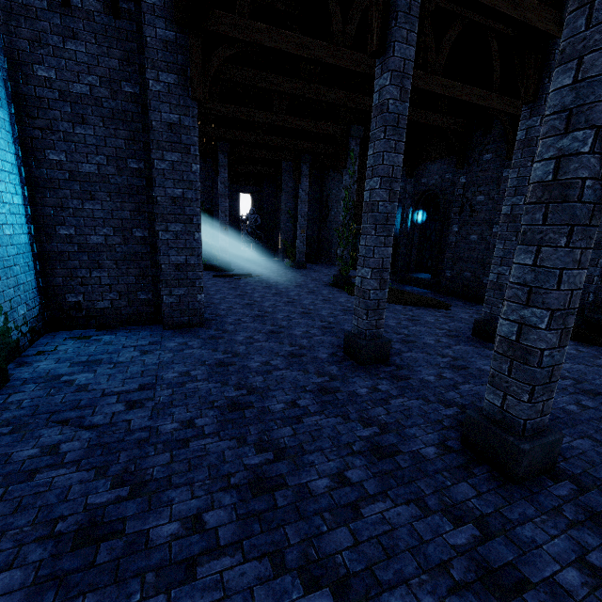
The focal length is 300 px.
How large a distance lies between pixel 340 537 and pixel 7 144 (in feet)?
27.8

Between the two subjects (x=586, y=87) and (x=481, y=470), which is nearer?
(x=586, y=87)

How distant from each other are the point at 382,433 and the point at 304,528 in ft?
5.66

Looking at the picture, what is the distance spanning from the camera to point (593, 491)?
3.25 metres

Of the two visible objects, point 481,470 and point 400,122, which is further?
point 400,122

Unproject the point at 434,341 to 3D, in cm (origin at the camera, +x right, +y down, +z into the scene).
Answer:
(335, 103, 758)

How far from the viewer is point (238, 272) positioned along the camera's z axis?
17594 mm

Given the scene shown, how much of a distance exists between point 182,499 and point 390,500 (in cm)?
207

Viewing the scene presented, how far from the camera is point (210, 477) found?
3.22 m

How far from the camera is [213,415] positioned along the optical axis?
4.27 meters

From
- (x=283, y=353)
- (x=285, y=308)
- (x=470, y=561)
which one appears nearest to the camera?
(x=470, y=561)

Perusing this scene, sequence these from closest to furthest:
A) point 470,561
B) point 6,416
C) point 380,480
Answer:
1. point 470,561
2. point 380,480
3. point 6,416

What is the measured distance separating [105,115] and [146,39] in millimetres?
1749

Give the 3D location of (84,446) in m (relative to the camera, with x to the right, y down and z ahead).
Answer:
(-2.58, 1.73, 3.58)

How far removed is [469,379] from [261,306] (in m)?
6.58

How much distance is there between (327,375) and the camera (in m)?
5.57

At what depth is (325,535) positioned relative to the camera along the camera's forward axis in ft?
8.71

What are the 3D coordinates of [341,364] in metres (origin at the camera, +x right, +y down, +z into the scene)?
(0.83, 1.28, 6.07)

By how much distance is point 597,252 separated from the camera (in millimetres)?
8508

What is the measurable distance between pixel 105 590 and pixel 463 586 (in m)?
2.68

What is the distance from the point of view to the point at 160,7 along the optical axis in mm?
6098

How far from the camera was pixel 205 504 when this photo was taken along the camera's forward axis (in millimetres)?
2900

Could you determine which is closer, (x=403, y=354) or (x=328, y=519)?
(x=328, y=519)
